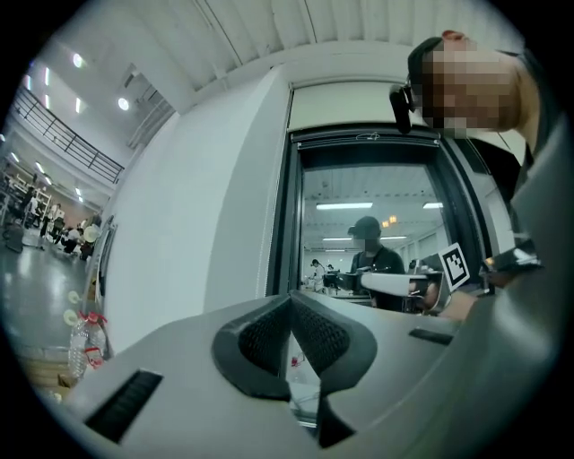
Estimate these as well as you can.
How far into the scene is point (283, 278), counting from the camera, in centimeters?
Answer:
Around 48 cm.
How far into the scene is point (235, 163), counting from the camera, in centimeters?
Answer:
Around 34 cm.
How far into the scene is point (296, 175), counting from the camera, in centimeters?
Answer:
Around 61 cm.
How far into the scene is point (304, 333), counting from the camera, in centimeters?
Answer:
Around 8 cm.
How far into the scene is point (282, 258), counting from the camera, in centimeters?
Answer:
Around 50 cm.
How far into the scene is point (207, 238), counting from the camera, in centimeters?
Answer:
Around 28 cm.
